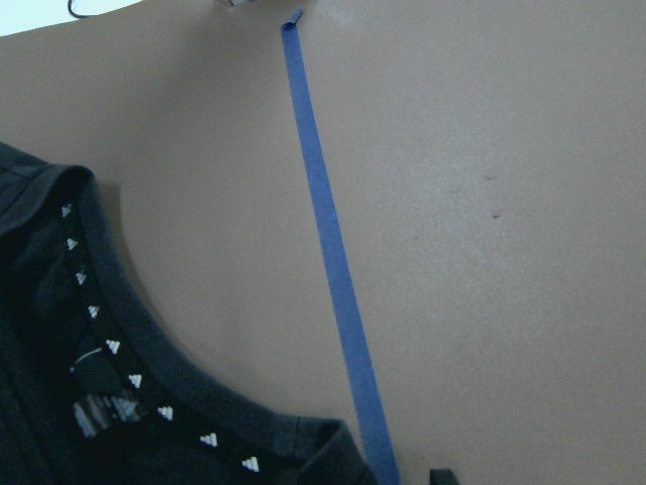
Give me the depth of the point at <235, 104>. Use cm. 26.1 cm
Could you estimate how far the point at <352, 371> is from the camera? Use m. 0.181 m
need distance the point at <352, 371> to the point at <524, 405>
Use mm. 63 mm
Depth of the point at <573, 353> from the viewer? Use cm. 17.6 cm
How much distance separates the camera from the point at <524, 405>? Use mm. 168 mm
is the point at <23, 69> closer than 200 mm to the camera no
